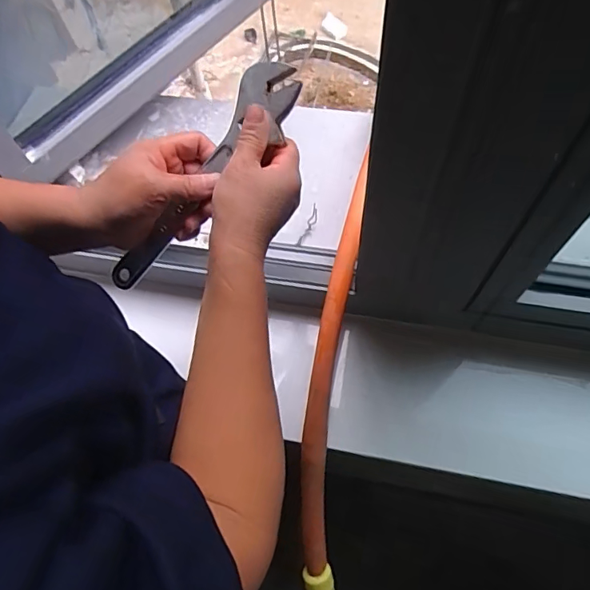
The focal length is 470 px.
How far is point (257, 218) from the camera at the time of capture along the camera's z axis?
0.351 meters

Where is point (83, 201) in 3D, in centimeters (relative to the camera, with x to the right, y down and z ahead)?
(-16.9, -7.5, 37.8)

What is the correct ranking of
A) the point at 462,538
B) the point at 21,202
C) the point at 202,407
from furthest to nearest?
1. the point at 462,538
2. the point at 21,202
3. the point at 202,407

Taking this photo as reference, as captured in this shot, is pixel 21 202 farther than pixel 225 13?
No

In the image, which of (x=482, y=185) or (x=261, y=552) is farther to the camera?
(x=482, y=185)

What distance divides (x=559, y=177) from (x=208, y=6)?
0.657 m

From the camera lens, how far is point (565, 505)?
128.1 centimetres

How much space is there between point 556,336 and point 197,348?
0.465m

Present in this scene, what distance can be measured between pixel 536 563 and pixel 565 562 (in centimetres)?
7.1

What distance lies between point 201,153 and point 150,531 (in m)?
0.303

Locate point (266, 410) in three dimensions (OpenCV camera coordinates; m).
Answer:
(-0.020, 0.083, 0.342)

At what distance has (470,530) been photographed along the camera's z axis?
1.318 m

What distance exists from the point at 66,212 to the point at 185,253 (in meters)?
0.293

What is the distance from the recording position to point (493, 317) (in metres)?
0.572

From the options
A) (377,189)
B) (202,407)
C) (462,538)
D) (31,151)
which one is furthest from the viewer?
(462,538)

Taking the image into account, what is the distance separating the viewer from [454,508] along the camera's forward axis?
1.341 metres

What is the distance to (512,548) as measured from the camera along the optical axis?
1.284 meters

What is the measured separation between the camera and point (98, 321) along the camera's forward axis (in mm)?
299

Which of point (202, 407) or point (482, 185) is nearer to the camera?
point (202, 407)

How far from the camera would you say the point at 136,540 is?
0.191 m

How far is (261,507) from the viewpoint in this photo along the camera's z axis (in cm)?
31.3

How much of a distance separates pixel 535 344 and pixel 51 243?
566 mm

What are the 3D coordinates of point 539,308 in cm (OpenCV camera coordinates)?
(27.8, 1.6, 53.9)
